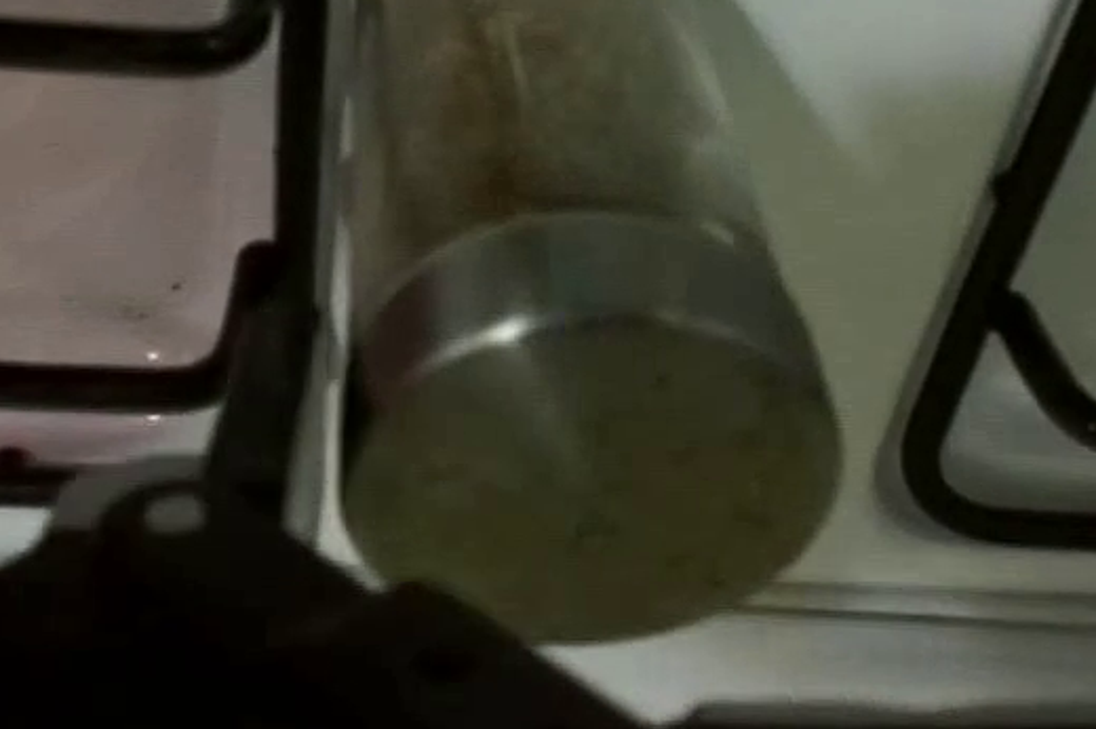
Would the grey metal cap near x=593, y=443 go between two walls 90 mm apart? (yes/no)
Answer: yes
